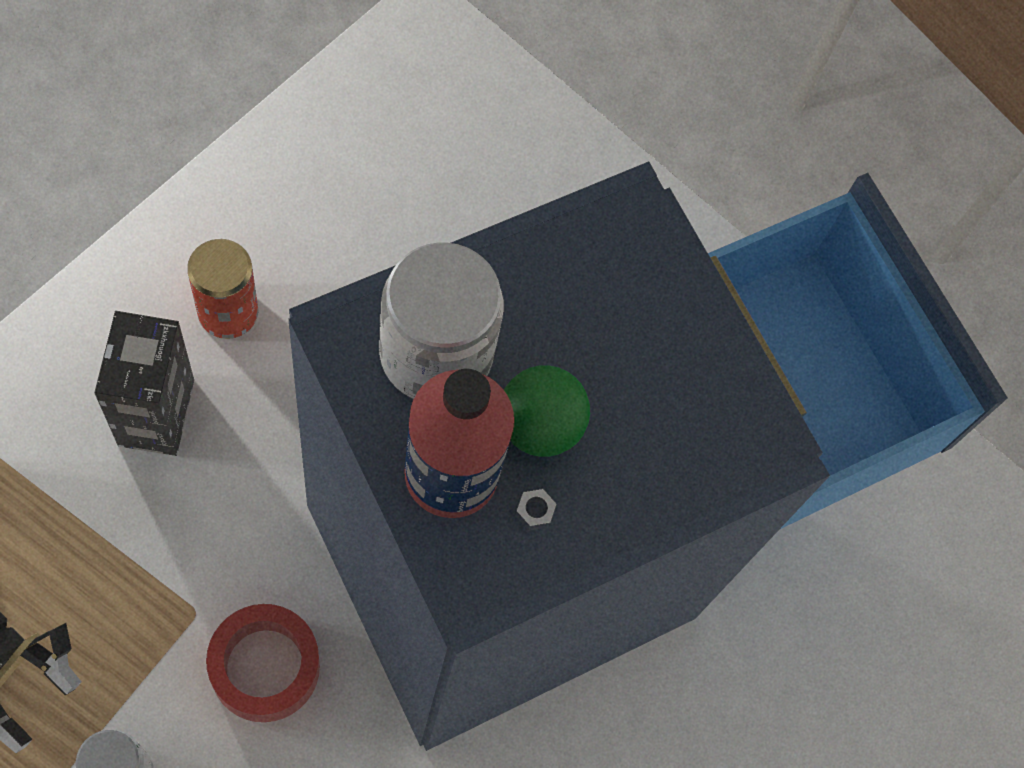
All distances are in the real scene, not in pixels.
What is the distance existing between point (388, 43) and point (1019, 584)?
94.6cm

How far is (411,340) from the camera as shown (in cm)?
109.9

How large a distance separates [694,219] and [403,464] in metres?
0.772

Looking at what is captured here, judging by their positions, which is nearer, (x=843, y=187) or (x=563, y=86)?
(x=563, y=86)

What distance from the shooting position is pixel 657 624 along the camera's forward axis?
156.1cm

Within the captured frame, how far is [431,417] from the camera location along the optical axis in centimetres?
104.2

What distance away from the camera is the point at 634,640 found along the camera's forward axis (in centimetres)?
159.3

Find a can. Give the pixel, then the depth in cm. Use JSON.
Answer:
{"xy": [223, 288], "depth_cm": 163.2}

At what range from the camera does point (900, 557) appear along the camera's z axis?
1727mm

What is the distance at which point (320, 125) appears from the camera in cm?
184.5

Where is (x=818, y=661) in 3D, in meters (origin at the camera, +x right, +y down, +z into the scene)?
(0.322, 0.292, 1.678)

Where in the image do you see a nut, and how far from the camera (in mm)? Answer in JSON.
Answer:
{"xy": [540, 499], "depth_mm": 1168}

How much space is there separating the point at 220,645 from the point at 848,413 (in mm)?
662

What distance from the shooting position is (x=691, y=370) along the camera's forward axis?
122.5 cm

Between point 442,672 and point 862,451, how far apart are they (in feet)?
1.792

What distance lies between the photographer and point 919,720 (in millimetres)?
1666

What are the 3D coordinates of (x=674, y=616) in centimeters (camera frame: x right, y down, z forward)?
(16.0, 22.8, 156.8)

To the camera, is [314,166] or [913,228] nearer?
[314,166]

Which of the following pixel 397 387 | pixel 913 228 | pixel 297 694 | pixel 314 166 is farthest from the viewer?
pixel 913 228
